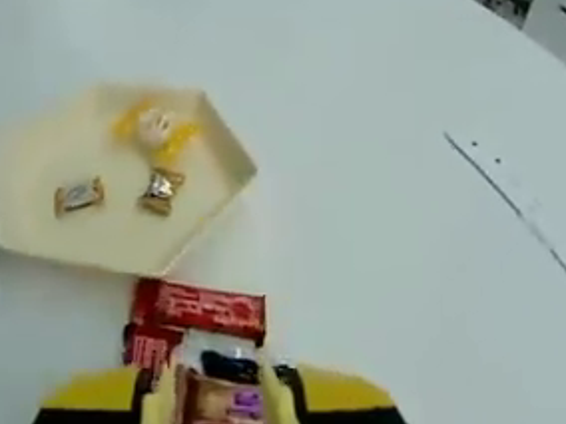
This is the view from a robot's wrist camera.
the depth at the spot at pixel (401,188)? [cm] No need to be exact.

39 cm

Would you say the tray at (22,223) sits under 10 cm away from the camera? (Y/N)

N

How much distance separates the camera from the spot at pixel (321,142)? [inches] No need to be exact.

16 in

